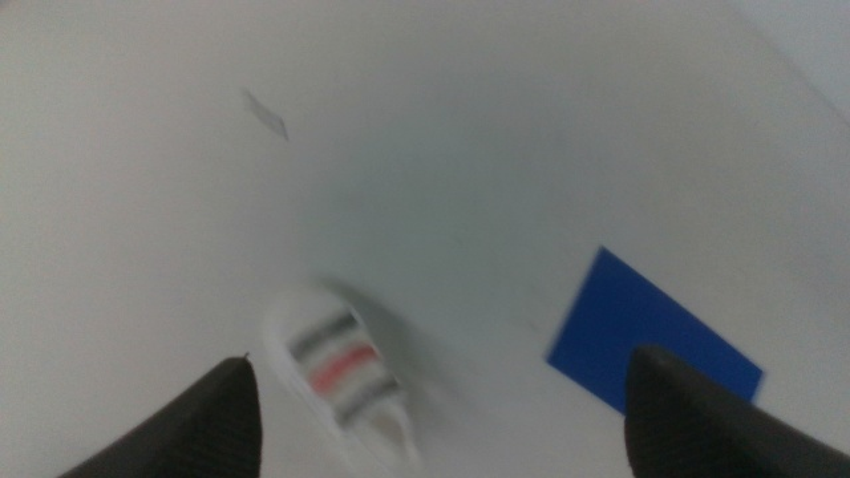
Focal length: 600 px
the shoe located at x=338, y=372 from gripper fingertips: 0.213 m
